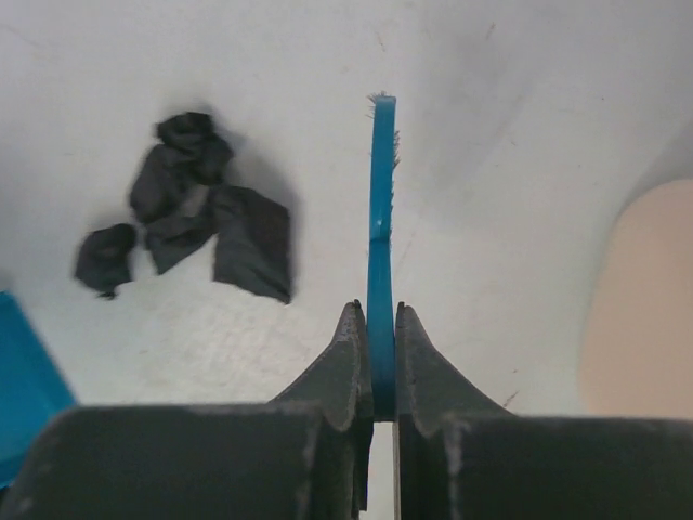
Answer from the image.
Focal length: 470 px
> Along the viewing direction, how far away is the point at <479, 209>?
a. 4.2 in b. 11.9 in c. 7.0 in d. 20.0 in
b
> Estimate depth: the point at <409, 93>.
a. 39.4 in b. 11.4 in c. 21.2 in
b
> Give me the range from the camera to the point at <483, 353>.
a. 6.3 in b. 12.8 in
b
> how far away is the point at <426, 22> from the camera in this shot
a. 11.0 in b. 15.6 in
a
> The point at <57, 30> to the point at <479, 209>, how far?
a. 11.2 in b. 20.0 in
a
